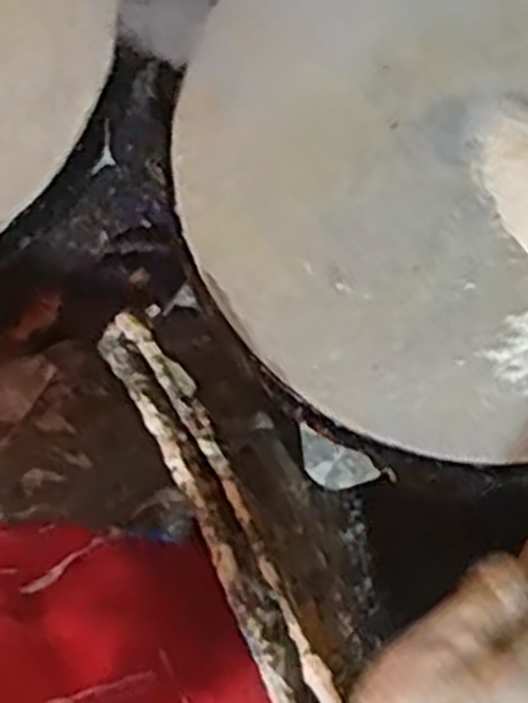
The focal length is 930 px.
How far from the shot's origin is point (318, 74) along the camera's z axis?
1.783ft

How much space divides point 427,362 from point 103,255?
325 millimetres

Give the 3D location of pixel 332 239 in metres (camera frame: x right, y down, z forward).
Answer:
(0.040, -0.065, 0.534)

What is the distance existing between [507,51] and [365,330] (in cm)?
18.9

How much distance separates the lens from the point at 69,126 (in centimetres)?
57.5

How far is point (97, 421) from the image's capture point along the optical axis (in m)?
1.451

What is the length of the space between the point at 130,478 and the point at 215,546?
82.0cm

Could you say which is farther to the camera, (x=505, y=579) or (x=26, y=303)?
(x=26, y=303)

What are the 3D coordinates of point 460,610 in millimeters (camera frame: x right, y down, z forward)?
(95, 122, 455)

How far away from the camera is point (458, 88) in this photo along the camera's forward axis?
0.529 m

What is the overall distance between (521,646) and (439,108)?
29.4 cm

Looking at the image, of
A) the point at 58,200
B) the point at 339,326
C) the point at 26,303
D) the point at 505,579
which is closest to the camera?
the point at 505,579

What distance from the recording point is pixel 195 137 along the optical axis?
567 millimetres

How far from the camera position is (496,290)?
20.44 inches

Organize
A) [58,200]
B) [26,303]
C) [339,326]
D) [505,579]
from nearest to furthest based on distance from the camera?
[505,579] → [339,326] → [58,200] → [26,303]

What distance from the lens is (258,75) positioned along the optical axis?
1.832 ft

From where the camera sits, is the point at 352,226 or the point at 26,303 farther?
the point at 26,303

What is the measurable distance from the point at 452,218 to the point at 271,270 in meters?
0.109

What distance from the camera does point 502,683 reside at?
438mm

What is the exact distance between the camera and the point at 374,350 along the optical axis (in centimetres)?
52.7

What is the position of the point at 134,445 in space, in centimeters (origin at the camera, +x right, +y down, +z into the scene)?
(-18.3, 13.1, 143.4)
